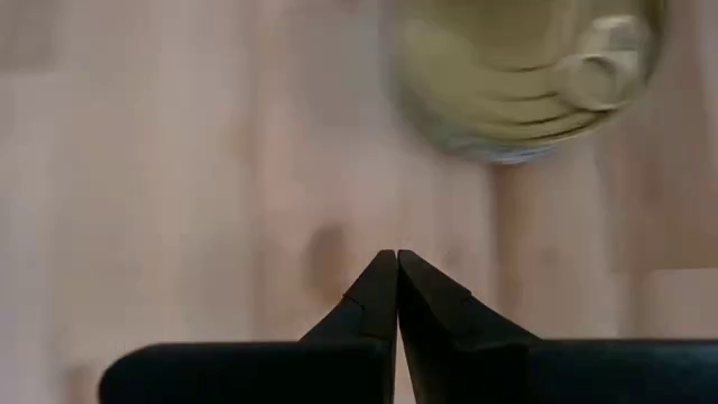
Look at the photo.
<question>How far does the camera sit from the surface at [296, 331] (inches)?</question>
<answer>The surface at [296, 331] is at a depth of 5.6 inches.</answer>
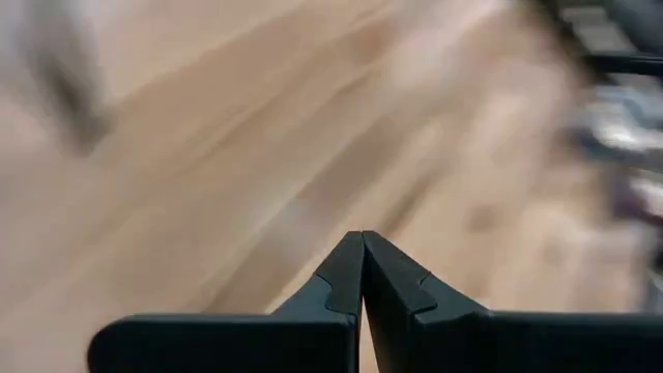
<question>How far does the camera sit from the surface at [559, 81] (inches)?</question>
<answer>The surface at [559, 81] is at a depth of 19.7 inches.</answer>
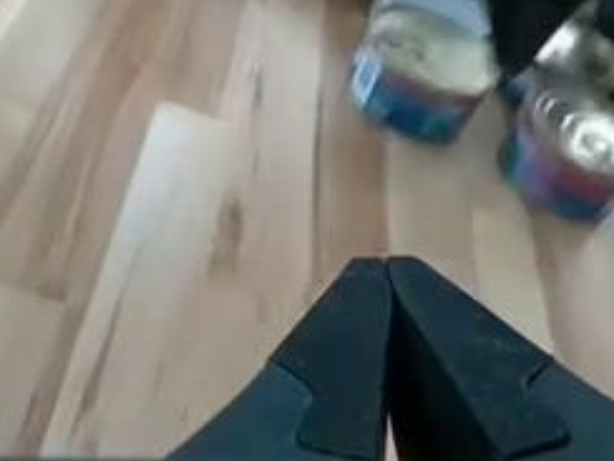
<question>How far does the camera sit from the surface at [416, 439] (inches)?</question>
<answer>The surface at [416, 439] is at a depth of 3.4 inches.</answer>
